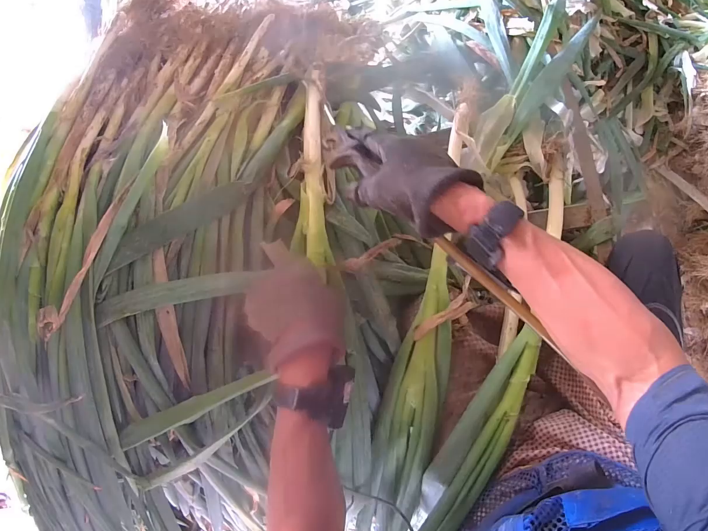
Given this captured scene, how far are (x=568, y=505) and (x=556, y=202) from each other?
0.434 meters

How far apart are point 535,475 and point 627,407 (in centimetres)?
19.3

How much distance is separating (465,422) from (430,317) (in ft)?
0.473

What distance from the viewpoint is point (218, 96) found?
1.457 feet

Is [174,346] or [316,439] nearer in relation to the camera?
[316,439]

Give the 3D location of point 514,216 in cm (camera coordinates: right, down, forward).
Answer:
(12.6, -3.8, 25.9)

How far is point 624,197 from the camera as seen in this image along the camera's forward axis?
0.641 meters

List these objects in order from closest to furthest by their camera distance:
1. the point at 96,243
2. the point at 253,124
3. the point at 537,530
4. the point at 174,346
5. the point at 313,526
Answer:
the point at 537,530 → the point at 313,526 → the point at 96,243 → the point at 174,346 → the point at 253,124

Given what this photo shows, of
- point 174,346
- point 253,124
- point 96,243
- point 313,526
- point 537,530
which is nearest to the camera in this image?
point 537,530

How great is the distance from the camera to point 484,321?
47.5 centimetres

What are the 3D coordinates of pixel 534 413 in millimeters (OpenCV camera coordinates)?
(262, 217, 442)

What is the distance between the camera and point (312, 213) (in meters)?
0.442

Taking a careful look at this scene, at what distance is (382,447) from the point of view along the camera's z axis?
1.458 feet

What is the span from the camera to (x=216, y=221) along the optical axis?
1.410 ft

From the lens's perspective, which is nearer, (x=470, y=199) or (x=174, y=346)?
(x=470, y=199)

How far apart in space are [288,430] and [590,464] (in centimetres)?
31.2

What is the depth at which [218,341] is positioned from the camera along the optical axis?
414mm

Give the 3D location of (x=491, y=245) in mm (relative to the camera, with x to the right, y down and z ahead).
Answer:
(111, -16, 272)

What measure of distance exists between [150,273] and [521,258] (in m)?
0.397

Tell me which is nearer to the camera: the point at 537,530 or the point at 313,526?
the point at 537,530

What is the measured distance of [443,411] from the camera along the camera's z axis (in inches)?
17.12

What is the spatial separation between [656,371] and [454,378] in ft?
0.926

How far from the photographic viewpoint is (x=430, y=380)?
0.435 meters
